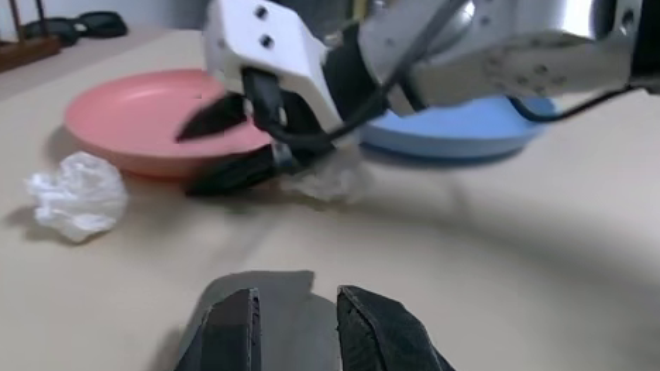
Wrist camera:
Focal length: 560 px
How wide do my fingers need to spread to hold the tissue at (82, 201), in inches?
About 2.1in
